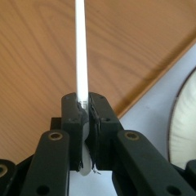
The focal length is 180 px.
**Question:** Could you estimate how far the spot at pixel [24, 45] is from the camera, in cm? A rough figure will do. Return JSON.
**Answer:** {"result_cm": 16}

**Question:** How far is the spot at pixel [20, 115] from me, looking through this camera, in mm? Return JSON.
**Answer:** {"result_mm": 147}

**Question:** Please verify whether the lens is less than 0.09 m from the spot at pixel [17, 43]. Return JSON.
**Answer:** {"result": false}

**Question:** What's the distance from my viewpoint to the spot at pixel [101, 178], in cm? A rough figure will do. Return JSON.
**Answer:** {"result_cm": 14}

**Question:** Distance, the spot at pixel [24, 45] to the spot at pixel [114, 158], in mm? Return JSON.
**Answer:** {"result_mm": 138}

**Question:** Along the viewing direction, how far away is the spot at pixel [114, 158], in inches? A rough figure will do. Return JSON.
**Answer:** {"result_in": 3}

